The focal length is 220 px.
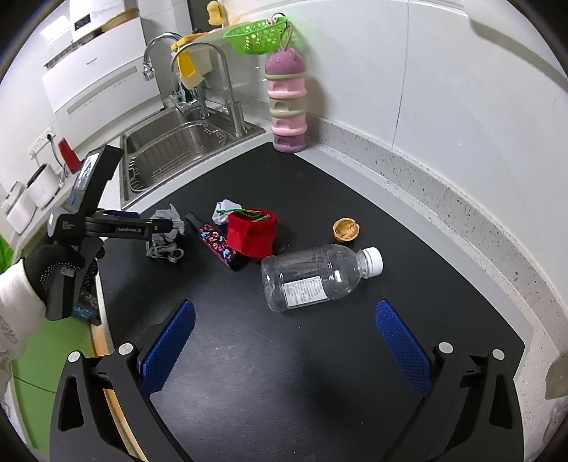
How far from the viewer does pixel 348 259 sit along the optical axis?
0.214 meters

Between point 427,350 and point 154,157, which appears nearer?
point 427,350

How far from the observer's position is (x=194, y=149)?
2.265 feet

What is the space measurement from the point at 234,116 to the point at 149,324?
1.604 feet

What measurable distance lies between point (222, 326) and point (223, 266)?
82 mm

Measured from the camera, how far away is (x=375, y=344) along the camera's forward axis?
204 mm

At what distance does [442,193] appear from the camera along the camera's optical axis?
272 mm

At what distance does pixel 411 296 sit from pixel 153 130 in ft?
3.911

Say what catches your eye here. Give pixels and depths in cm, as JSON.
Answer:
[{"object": "bottle", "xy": [316, 274], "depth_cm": 20.9}]

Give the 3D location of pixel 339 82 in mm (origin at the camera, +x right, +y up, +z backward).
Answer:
(98, 290, -311)

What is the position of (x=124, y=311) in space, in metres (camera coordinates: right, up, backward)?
(-0.238, -0.104, -0.245)

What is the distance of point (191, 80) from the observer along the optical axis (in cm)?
40.5

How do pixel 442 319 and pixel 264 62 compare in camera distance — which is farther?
pixel 264 62

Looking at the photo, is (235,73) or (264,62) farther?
(235,73)

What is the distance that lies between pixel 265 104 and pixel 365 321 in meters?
0.569

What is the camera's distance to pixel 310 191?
35.4 cm

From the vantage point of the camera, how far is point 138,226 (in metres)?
0.208

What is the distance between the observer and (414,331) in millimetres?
79
